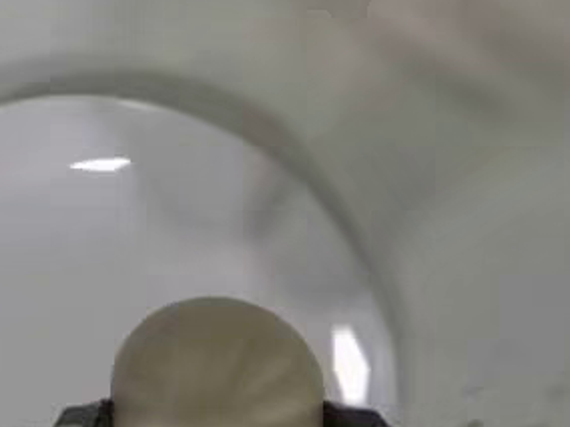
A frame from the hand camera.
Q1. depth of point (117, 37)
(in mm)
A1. about 333 millimetres

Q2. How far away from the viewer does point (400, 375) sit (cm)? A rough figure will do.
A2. about 38 centimetres

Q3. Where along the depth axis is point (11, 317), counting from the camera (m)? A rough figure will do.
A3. about 0.32 metres

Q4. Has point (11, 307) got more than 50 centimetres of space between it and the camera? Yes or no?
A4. no

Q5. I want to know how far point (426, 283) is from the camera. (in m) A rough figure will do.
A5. about 0.38 metres

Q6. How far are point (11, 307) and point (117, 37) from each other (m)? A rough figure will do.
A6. about 0.15 metres

